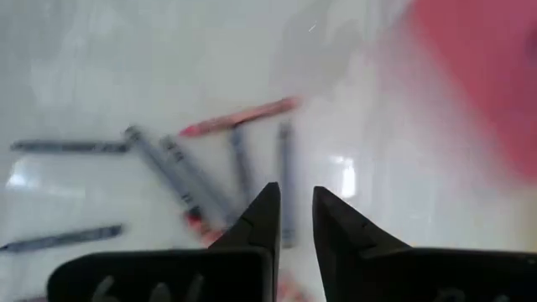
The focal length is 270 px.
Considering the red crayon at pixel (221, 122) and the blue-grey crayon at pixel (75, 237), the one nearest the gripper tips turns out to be the red crayon.
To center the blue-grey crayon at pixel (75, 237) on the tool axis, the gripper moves 166 mm to the left and 84 mm down.
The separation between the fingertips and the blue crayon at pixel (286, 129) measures 124 mm.
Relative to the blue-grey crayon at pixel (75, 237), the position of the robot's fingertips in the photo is higher.
